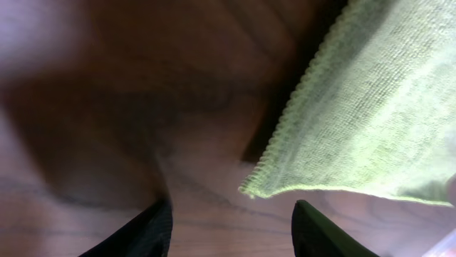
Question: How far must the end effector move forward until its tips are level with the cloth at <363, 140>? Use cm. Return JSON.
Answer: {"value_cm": 4.8}

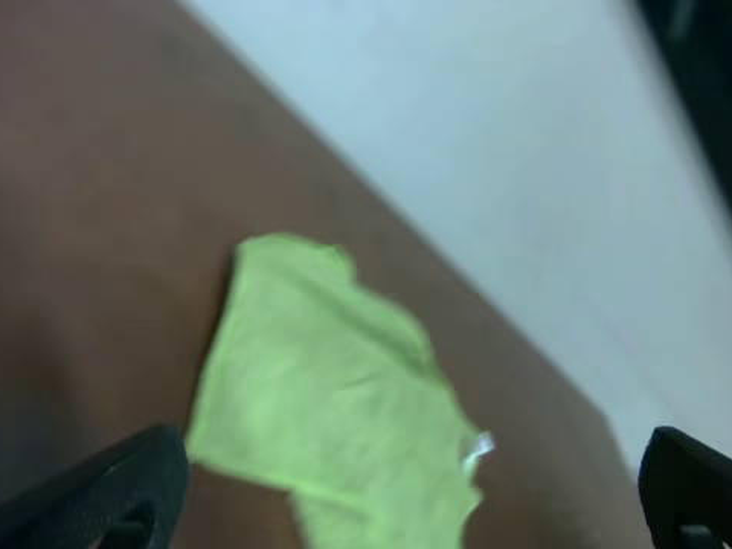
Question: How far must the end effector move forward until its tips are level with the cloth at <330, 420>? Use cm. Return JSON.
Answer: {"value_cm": 20.4}

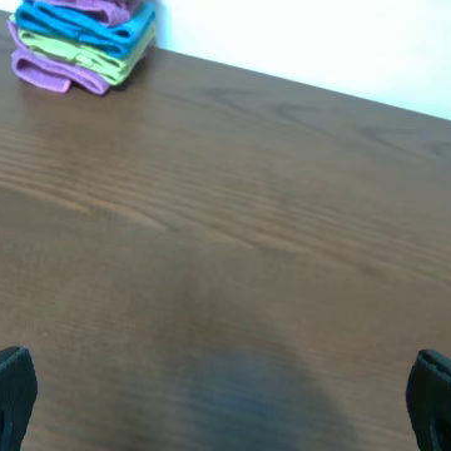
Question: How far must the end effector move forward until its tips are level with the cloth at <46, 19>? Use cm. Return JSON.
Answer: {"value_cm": 38.2}

